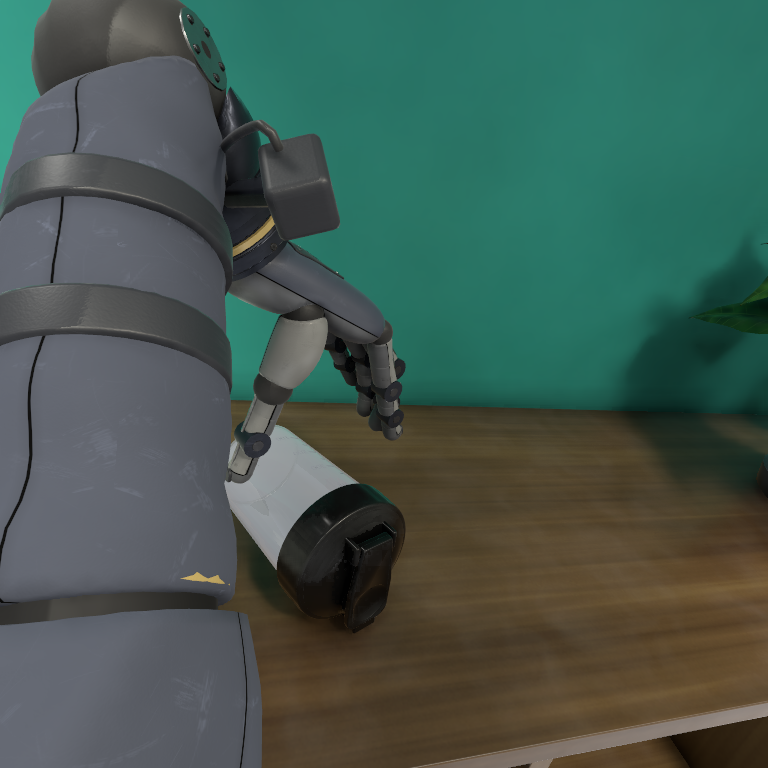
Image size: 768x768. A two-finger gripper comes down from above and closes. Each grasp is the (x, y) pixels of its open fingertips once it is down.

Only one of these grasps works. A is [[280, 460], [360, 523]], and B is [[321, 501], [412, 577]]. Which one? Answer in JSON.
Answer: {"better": "B", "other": "finger_hits_object"}

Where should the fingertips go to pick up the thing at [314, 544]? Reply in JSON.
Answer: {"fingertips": [[290, 522], [404, 568]]}

